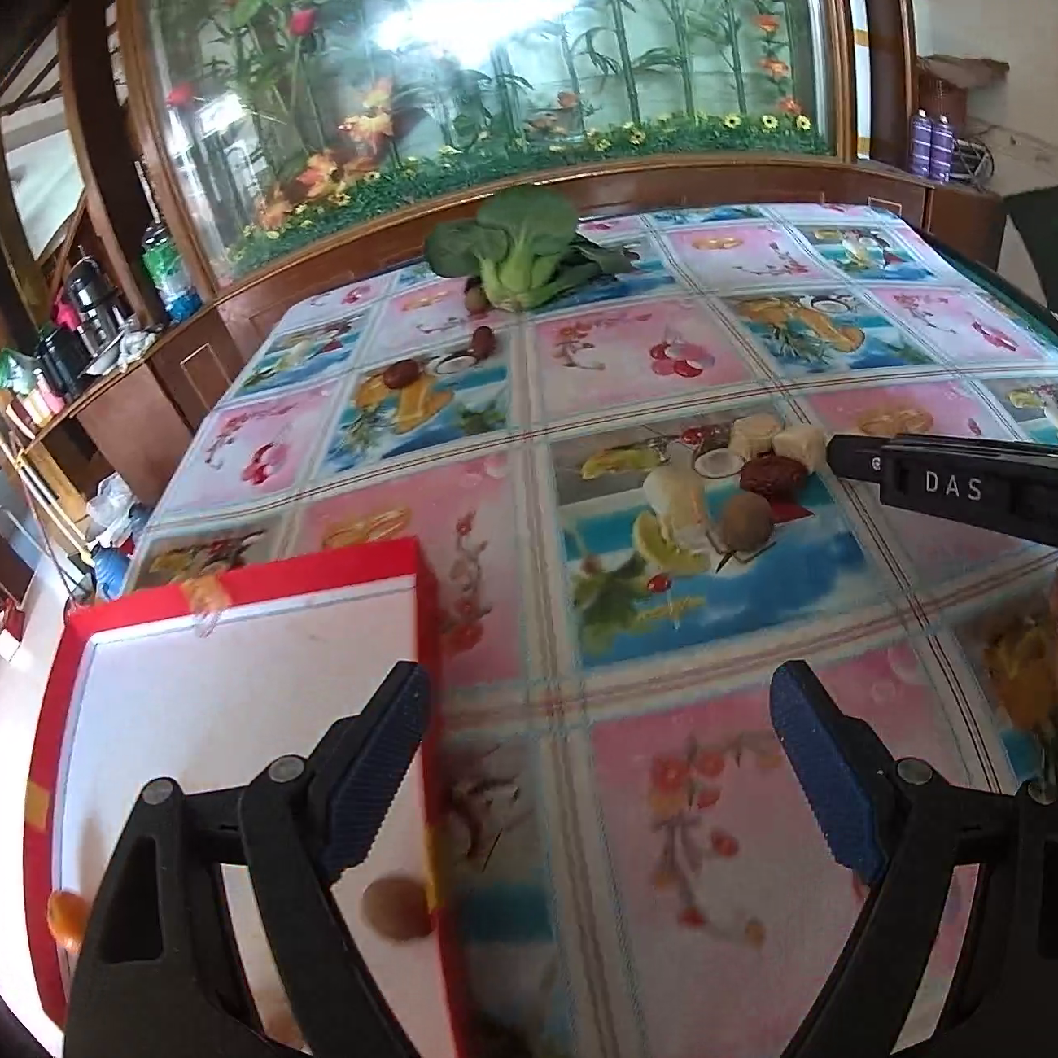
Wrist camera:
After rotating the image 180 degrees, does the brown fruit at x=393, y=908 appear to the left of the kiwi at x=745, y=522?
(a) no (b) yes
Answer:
(a)
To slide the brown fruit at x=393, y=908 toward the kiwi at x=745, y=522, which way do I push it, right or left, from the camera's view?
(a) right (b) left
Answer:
(a)
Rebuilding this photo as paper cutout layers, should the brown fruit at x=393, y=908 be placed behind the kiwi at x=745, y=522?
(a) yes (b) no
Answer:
(b)
